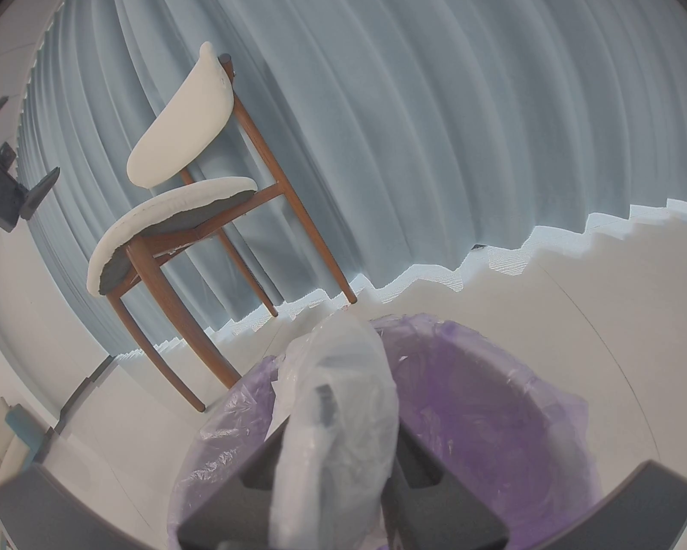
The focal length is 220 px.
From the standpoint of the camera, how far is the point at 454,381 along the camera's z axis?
0.367 feet

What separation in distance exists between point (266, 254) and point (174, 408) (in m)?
0.626

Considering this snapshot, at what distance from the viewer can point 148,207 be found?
0.678 ft

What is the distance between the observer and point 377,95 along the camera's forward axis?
0.397 meters

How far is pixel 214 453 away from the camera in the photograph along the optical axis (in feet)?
0.396

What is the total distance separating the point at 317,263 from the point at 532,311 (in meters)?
0.527

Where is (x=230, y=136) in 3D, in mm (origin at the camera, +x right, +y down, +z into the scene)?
(-337, -418, 566)

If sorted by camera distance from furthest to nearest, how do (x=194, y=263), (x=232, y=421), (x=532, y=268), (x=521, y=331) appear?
(x=194, y=263)
(x=532, y=268)
(x=521, y=331)
(x=232, y=421)

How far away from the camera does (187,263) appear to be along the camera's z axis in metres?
0.754

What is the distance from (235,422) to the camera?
14.2cm

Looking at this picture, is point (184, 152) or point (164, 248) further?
point (184, 152)

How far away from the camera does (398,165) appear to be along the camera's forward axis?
483mm

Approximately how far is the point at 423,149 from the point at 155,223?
1.557 ft

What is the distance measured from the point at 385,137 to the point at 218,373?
0.554m

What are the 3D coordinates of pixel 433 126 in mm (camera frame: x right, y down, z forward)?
(196, -331, 423)

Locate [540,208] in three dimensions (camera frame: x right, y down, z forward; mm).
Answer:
(520, -186, 457)

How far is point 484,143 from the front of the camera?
395 millimetres

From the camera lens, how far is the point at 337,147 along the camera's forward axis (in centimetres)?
48.0

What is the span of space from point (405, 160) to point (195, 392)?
2.989 feet

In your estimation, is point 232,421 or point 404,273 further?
point 404,273

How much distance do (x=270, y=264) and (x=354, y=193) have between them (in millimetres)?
367

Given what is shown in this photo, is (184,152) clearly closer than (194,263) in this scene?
Yes

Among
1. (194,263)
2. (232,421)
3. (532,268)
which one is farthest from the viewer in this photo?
(194,263)
